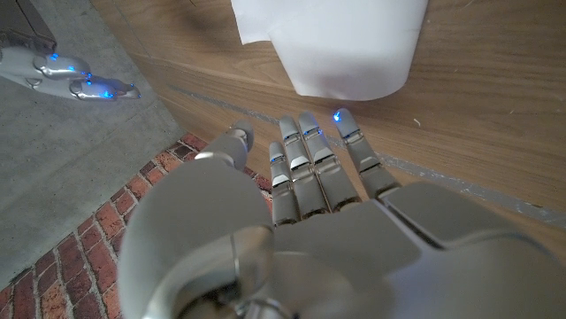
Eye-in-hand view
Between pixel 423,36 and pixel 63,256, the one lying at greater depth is pixel 63,256.
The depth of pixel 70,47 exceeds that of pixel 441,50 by 45.8 centimeters.
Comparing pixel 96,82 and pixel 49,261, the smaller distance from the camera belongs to pixel 96,82.
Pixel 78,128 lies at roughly 69.0 centimeters from the camera.
